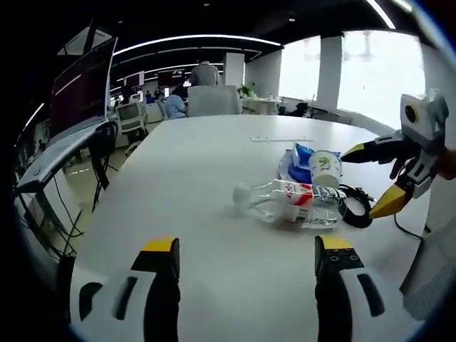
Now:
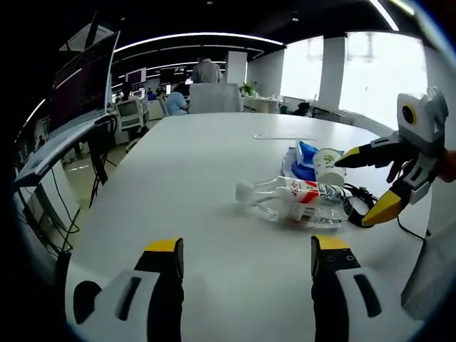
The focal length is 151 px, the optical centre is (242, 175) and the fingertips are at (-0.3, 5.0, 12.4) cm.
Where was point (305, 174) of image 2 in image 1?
[301, 176]
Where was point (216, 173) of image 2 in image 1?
[214, 177]
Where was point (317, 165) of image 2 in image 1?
[313, 167]
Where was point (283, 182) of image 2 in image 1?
[278, 185]
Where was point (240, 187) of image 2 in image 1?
[237, 190]
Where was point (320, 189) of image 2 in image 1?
[315, 192]
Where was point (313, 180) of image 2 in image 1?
[308, 182]
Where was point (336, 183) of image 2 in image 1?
[331, 185]
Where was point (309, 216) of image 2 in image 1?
[304, 217]
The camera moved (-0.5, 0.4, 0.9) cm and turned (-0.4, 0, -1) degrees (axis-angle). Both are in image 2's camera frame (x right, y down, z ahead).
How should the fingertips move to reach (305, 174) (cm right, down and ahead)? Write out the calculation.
Same point in image 1: (301, 176)
Lens distortion: small
With the camera's turn undone = (301, 176) rotated by (0.4, 0, 1) degrees = (301, 176)
Shift in x = 301 - 305 = -4 px, too small to triangulate
Depth ≈ 30.1 cm
Right of the camera ≈ 13.3 cm
Down from the camera ≈ -0.2 cm
From the fingertips = (right, down, depth) - fingertips = (13.3, -0.2, 30.1) - (-0.3, 5.0, 12.4) = (13.6, -5.2, 17.7) cm
Between the fingers? no
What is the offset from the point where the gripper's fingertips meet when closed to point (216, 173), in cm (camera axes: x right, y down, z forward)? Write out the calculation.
Same point in image 1: (214, 177)
Lens distortion: small
With the camera's turn undone = (214, 177) rotated by (0.4, 0, 1) degrees = (214, 175)
Shift in x = 214 - 216 = -2 px, too small to triangulate
Depth ≈ 31.1 cm
Right of the camera = (x - centre x) × depth / focal length = (216 - 242) × 31.1 / 151 = -5.4 cm
Down from the camera = (y - centre y) × depth / focal length = (173 - 175) × 31.1 / 151 = -0.4 cm
From the fingertips = (right, down, depth) - fingertips = (-5.4, -0.4, 31.1) - (-0.3, 5.0, 12.4) = (-5.1, -5.4, 18.7) cm
Between the fingers? no
